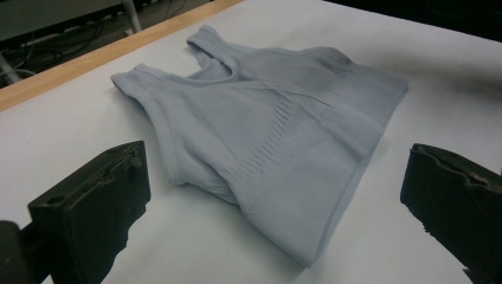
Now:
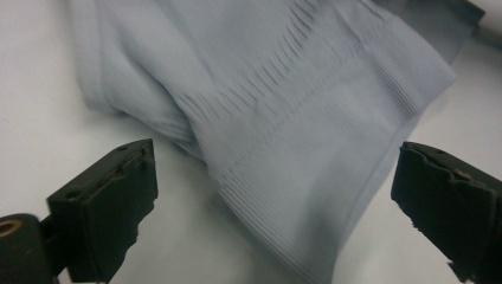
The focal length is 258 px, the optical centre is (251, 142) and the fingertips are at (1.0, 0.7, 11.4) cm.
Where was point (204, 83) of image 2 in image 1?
[231, 160]
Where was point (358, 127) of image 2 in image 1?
[325, 171]
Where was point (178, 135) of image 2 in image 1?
[220, 191]
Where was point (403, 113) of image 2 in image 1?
[355, 158]
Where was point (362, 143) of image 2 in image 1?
[330, 181]
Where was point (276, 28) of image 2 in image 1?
[267, 122]
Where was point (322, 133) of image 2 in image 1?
[303, 178]
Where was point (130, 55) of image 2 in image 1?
[191, 152]
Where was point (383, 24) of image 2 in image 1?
[329, 108]
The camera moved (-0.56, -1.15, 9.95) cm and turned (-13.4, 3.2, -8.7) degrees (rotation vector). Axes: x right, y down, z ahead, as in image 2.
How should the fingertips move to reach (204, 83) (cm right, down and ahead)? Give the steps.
In image 1: (231, 160)
Lens distortion: small
Without the rotation = (231, 160) rotated by (13.4, -3.2, 8.7) degrees = (218, 95)
Shift in x = 218 − 204 = 14 px
Pixels from centre = 218 − 251 = -33 px
Depth = (focal length × move right − pixels from centre × move ahead) ÷ shift = (258 × (-0.56) − (-33) × 9.95) ÷ 14 = (-144.48 − (-328.35)) ÷ 14 = 183.87 ÷ 14 = 13.1 cm
Right of the camera = (x − centre x) × depth ÷ focal length = (204 − 251) × 13.1 ÷ 258 = -2.4 cm
Down from the camera = (y − centre y) × depth ÷ focal length = (83 − 142) × 13.1 ÷ 258 = -3.0 cm
Offset = (right, down, depth) − fingertips = (-2.4, -3.0, 13.1) − (1.0, 0.7, 11.4) = (-3.4, -3.7, 1.7) cm
Between the fingers? no
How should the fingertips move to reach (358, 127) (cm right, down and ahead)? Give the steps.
In image 1: (325, 171)
Lens distortion: small
Without the rotation = (325, 171) rotated by (13.4, -3.2, 8.7) degrees = (309, 120)
Shift in x = 309 − 358 = -49 px
Pixels from centre = 309 − 251 = 58 px
Depth = (focal length × move right − pixels from centre × move ahead) ÷ shift = (258 × (-0.56) − 58 × 9.95) ÷ (-49) = (-144.48 − 577.1) ÷ (-49) = -721.58 ÷ (-49) = 14.7 cm
Right of the camera = (x − centre x) × depth ÷ focal length = (358 − 251) × 14.7 ÷ 258 = 6.1 cm
Down from the camera = (y − centre y) × depth ÷ focal length = (127 − 142) × 14.7 ÷ 258 = -0.9 cm
Offset = (right, down, depth) − fingertips = (6.1, -0.9, 14.7) − (1.0, 0.7, 11.4) = (5.1, -1.6, 3.3) cm
Between the fingers? no
